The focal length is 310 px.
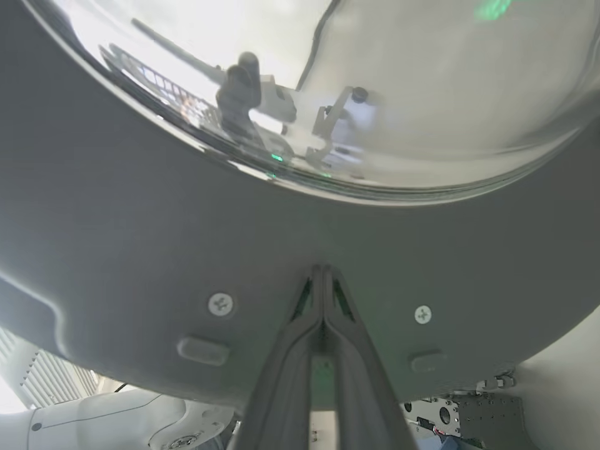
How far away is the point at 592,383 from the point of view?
15.59 inches

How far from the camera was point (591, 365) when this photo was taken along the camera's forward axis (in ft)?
1.307

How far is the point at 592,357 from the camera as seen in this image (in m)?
0.399

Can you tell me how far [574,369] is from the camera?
0.421 metres

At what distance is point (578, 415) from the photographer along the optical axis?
1.342 ft
